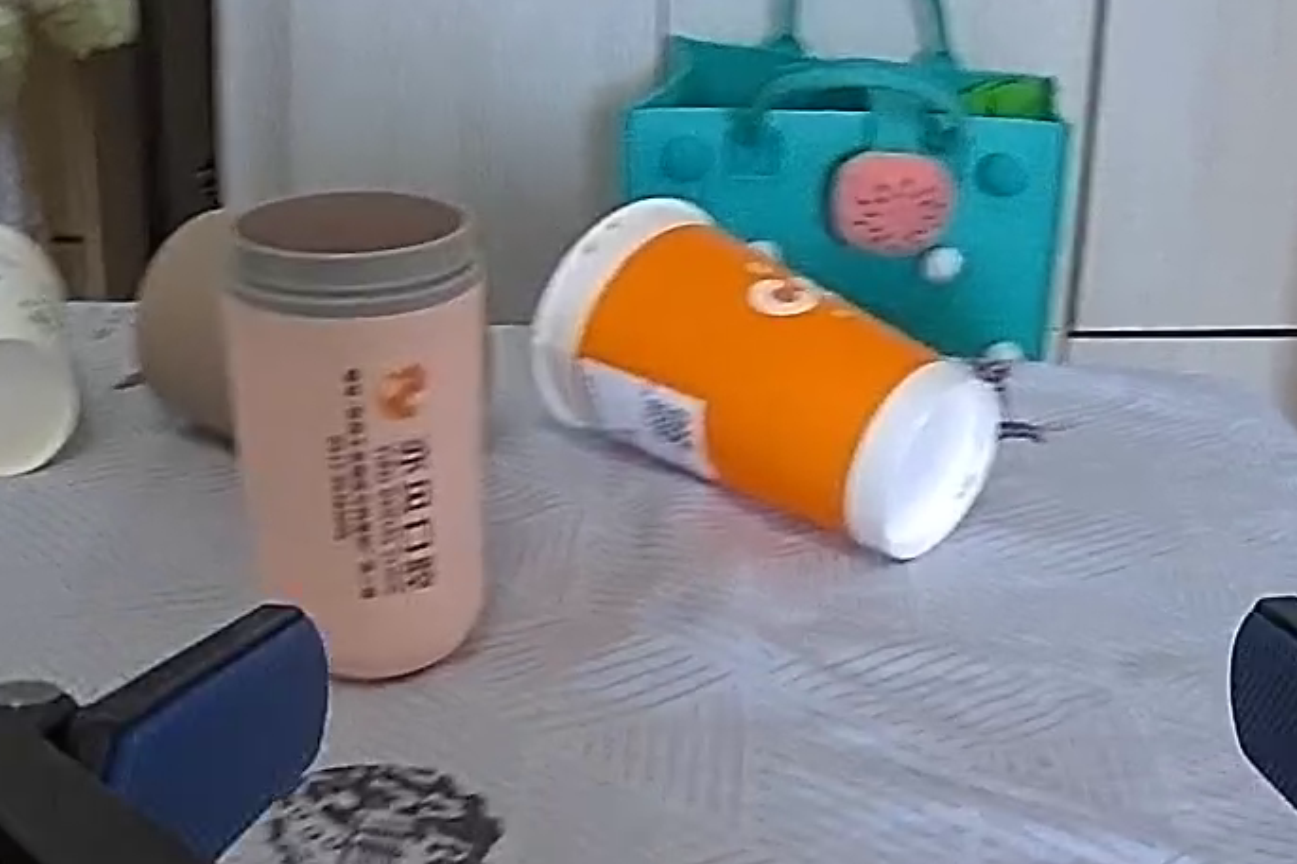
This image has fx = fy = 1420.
**Question:** To carry something from the pink cup located at column 362, row 435 over to the orange cup located at column 766, row 379, which direction in the camera image does the arm travel, right or left?
**Answer:** Right.

**Question:** If someone pokes the left side of the orange cup located at column 766, row 379 from the camera's perspective, does it slide closer or farther with respect to the pink cup located at column 362, row 435?
**Answer:** Farther.

